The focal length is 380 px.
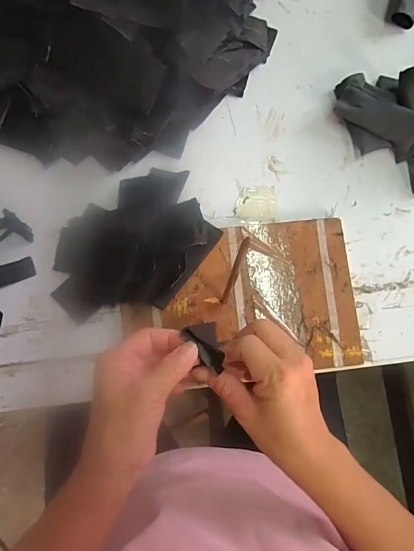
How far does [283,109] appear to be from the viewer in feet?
1.666

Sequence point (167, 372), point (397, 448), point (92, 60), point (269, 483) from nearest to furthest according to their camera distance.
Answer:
1. point (167, 372)
2. point (269, 483)
3. point (92, 60)
4. point (397, 448)

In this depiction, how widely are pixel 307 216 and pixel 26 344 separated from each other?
0.377 metres

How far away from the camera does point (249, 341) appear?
0.279 meters

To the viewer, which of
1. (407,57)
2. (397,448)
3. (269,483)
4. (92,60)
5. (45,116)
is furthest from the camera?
(397,448)

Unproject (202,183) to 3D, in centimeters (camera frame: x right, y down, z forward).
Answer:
(-0.6, -11.7, 48.4)

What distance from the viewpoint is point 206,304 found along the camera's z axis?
443 millimetres

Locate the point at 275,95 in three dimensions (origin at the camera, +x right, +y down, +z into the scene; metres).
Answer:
(0.091, -0.238, 0.511)

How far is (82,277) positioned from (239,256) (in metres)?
0.189

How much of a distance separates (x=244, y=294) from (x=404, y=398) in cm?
84.3

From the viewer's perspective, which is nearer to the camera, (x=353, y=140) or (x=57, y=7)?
(x=57, y=7)

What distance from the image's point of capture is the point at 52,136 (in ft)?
1.546

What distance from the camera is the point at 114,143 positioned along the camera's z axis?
1.501ft

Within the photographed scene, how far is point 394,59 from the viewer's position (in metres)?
0.524

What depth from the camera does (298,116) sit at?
50.7 cm

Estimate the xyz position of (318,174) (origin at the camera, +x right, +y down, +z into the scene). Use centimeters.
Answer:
(14.3, -12.9, 49.5)

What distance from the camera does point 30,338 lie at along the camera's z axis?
44.8 centimetres

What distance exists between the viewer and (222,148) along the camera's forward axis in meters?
0.496

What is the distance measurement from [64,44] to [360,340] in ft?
1.525

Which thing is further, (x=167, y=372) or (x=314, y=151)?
(x=314, y=151)

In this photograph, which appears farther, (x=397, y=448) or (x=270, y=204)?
(x=397, y=448)

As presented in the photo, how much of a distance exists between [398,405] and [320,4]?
995 millimetres

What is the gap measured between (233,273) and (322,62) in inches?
12.46
